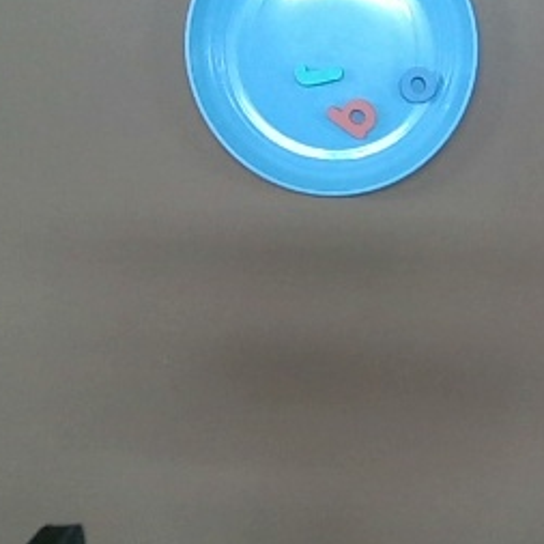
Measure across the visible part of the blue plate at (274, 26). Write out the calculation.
True size ≈ 19.9 cm
Opposite edges: (183, 47), (478, 47)
Size in the image = 478 − 183 = 295 px
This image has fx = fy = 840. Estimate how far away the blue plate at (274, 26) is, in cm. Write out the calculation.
Distance = focal length × true size ÷ size in the image = 840 × 19.9 ÷ 295 = 56.7 cm
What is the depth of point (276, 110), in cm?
58.5
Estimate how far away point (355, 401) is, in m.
0.64
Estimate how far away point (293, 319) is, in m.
0.62
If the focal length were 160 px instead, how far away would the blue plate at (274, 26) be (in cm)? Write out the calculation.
Distance = focal length × true size ÷ size in the image = 160 × 19.9 ÷ 295 = 10.8 cm
